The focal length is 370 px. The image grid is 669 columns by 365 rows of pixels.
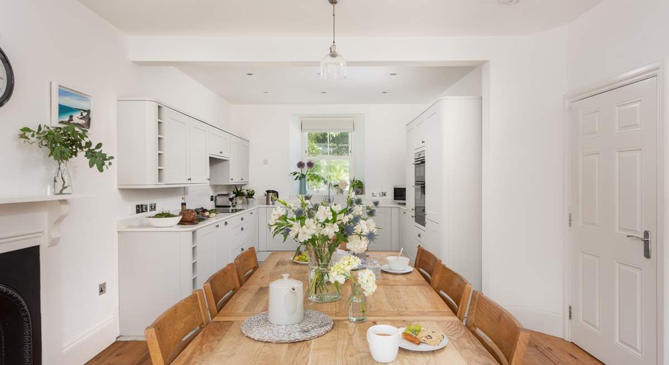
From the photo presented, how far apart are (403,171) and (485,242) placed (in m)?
3.06

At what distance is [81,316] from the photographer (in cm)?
268

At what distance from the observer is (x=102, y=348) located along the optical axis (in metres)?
2.87

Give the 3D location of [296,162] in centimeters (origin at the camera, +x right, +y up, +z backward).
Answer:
(-68, 36, -670)

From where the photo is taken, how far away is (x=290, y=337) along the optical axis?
1.29 m

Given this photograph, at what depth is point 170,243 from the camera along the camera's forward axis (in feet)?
10.3

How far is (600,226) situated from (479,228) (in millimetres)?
1068

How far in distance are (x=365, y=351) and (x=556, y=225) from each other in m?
2.67

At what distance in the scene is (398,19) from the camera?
2.92 m

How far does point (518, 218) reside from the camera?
10.7 feet

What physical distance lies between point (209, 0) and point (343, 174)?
4.47m

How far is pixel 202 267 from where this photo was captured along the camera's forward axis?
3521mm

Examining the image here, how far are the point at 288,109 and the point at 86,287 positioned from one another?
4287 millimetres

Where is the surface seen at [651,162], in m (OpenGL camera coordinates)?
(1.93, 0.12, -2.26)

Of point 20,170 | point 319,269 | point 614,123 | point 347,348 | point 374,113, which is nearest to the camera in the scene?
point 347,348

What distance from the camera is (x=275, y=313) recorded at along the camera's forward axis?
1.39 m

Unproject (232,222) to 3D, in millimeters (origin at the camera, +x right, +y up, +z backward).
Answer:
(-1248, -486, -4559)

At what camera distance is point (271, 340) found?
1.28 meters

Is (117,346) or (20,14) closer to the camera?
(20,14)

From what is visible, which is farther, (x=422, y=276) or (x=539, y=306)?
(x=539, y=306)

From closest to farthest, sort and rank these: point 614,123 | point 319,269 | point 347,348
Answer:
point 347,348 < point 319,269 < point 614,123

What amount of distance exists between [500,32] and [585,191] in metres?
1.48

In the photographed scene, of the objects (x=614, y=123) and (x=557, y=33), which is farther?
(x=557, y=33)
